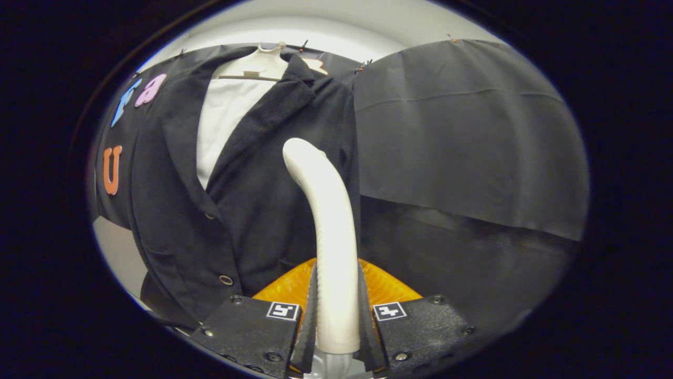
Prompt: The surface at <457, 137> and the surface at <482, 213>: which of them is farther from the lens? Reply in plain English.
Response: The surface at <457, 137> is further.

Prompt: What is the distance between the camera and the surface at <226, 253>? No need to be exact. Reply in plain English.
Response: I'd estimate 6 inches.

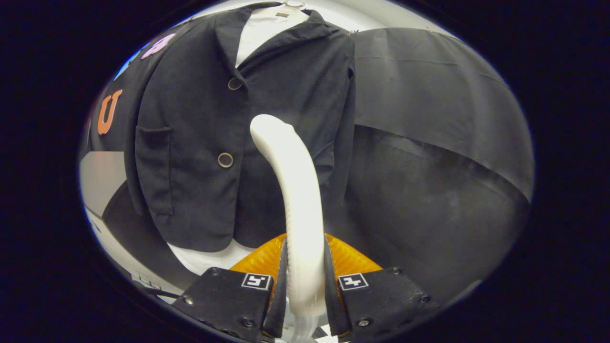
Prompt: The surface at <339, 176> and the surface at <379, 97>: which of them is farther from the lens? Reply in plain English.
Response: The surface at <379, 97> is further.

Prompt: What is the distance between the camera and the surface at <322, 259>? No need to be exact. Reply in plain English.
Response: I'd estimate 4 inches.

